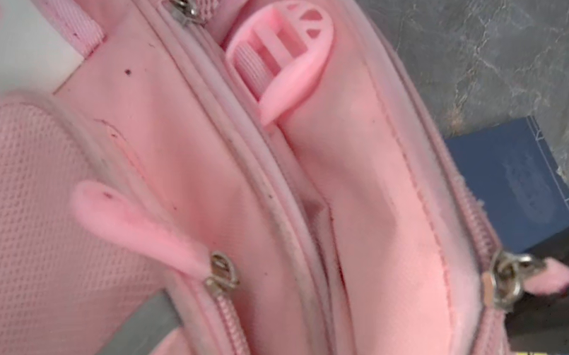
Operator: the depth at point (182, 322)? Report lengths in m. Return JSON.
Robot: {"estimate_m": 0.118}
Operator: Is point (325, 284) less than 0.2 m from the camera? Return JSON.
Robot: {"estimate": true}
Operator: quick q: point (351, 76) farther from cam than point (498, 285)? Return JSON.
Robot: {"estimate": true}
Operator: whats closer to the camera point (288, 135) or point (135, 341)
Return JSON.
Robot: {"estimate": "point (135, 341)"}
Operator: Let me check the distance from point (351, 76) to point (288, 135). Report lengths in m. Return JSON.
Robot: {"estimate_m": 0.026}
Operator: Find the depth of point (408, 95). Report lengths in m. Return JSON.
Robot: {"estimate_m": 0.137}
